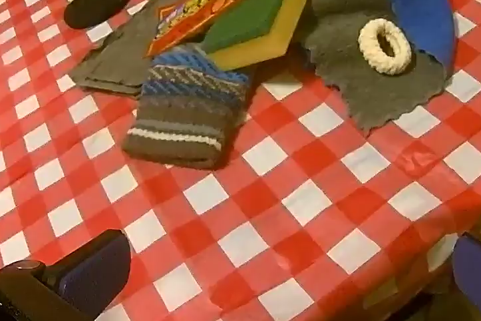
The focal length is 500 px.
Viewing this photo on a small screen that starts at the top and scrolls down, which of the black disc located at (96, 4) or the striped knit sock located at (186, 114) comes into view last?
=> The striped knit sock.
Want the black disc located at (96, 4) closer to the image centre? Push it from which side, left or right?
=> Left.
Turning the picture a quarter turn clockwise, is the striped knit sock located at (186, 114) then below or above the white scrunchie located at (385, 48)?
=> Above.
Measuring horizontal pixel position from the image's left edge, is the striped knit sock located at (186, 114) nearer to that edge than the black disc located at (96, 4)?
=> No.
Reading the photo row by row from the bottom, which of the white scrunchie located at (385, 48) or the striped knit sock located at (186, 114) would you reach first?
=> The striped knit sock.
